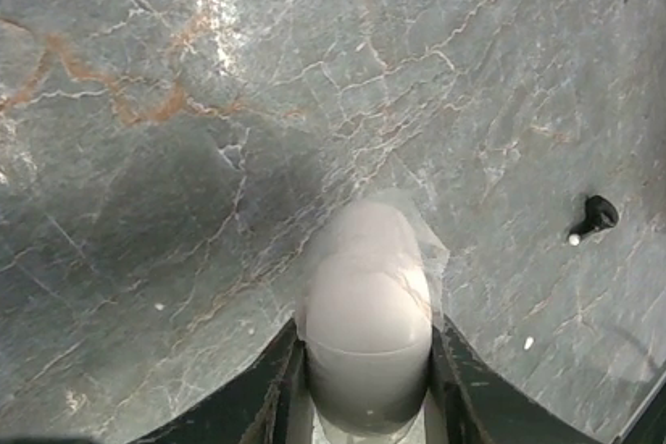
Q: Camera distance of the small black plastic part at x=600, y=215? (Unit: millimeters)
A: approx. 311 millimeters
